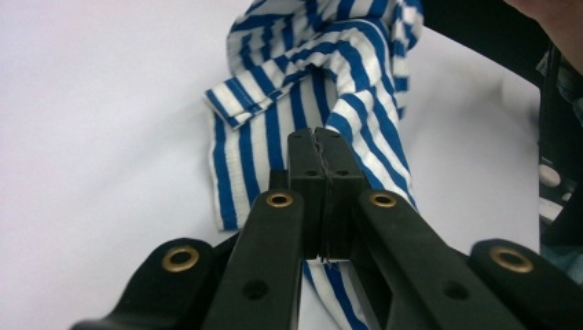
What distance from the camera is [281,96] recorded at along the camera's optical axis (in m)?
0.198

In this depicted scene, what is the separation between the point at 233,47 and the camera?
0.200 m

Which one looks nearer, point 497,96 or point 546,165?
point 546,165

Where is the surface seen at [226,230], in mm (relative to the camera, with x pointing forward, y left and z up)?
(182, 40, -40)

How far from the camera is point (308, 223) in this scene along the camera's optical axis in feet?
0.287

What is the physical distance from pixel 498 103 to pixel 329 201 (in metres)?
0.387

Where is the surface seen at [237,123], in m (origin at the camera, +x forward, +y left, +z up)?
(0.198, 0.036, 0.028)

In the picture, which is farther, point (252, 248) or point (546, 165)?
point (546, 165)

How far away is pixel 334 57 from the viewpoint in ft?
0.575

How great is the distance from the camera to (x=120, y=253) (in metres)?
0.159

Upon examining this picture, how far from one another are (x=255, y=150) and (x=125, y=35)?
0.189 m

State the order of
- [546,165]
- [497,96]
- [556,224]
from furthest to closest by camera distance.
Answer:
[497,96] > [546,165] > [556,224]

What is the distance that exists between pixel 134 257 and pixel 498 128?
0.373 metres

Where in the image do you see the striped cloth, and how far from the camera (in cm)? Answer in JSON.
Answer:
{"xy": [344, 62], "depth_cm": 17.2}

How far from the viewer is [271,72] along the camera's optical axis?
196mm

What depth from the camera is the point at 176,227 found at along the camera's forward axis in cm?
17.6

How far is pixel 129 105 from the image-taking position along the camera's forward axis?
224 mm

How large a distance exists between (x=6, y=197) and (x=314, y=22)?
20.4 cm
